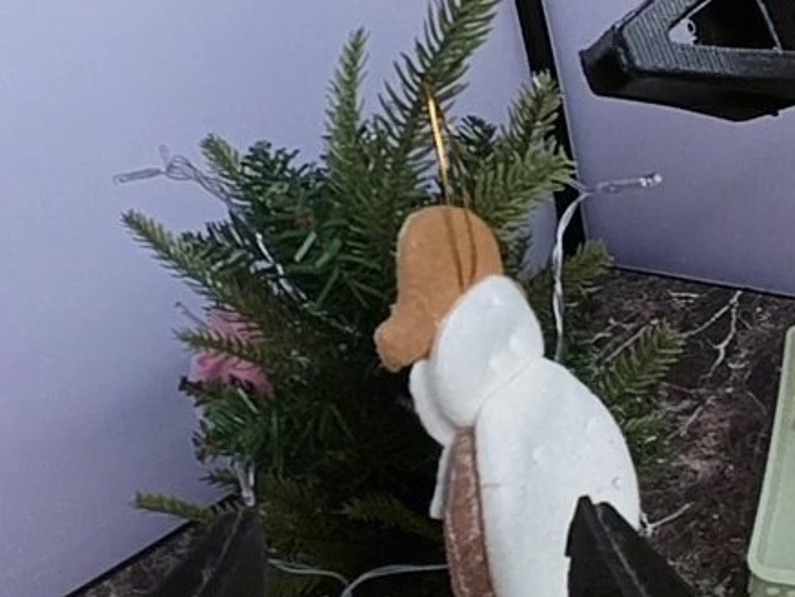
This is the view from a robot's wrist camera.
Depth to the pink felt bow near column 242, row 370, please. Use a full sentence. Looking through the camera, the pink felt bow near column 242, row 370 is about 24.1 centimetres away.
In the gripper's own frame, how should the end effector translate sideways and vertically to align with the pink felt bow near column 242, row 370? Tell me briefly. Go 6.8 centimetres to the left and 7.1 centimetres down.
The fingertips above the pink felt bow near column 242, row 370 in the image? No.
